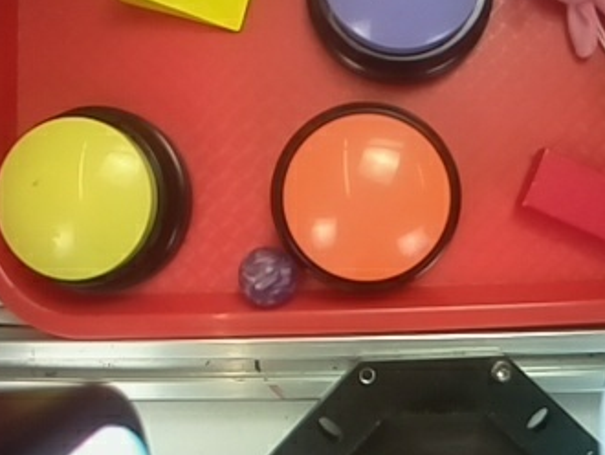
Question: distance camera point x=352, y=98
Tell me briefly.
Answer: It's about 0.290 metres away.

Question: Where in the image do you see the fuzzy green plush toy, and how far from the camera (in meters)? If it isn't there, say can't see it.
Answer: can't see it

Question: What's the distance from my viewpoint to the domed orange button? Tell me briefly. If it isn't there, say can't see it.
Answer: About 0.256 metres.

